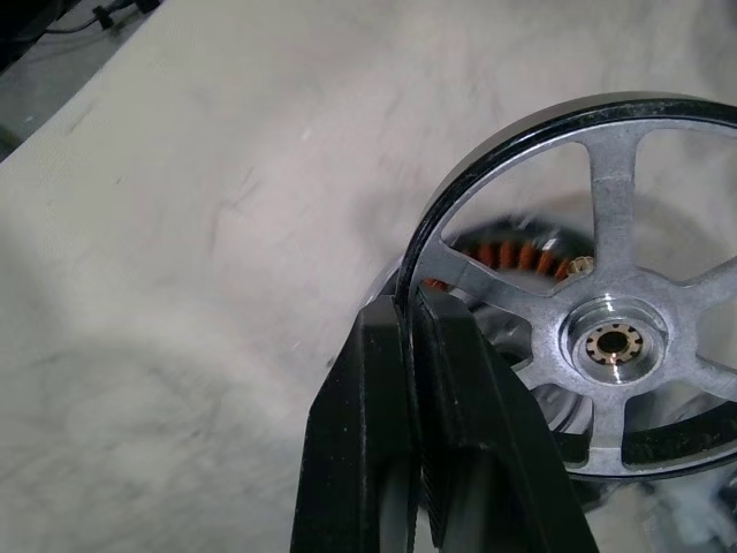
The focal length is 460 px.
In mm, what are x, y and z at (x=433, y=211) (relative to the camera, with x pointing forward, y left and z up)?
(90, -14, 13)

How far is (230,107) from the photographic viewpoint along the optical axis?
6.69 inches

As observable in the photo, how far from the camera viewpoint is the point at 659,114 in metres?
0.08

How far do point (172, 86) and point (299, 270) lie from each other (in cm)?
8.4

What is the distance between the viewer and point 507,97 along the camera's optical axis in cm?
17.3

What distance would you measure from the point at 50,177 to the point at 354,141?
0.11 m

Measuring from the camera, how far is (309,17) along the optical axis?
17.0 cm

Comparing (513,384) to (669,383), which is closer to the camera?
(513,384)

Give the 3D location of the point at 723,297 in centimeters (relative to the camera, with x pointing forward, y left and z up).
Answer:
(8.8, -7.1, -0.4)

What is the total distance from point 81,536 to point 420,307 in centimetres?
17.3

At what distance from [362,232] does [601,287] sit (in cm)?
9.8

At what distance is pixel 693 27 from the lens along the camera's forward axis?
17.6 cm

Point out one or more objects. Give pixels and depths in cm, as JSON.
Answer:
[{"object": "spoked rotor", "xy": [609, 334], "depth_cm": 9.3}]

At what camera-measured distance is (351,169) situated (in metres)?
0.17

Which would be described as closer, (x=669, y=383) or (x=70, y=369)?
(x=669, y=383)

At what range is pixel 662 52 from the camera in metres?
0.17

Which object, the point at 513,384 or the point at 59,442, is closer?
the point at 513,384

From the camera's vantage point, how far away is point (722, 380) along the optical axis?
0.313ft
